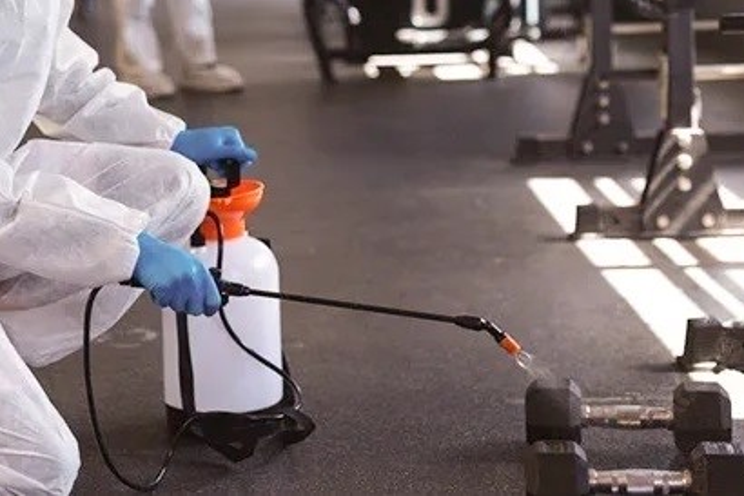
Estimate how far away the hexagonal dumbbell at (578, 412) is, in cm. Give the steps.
Opposite edges: (524, 416), (732, 417)
Real size ≈ 30.3 cm
Apparent size = sqrt((732 - 524)^2 + (417 - 416)^2) = 208 px
Focal length ≈ 1660 px
Depth = focal length * real size / apparent size = 1660 * 30.3 / 208 = 241.8 cm
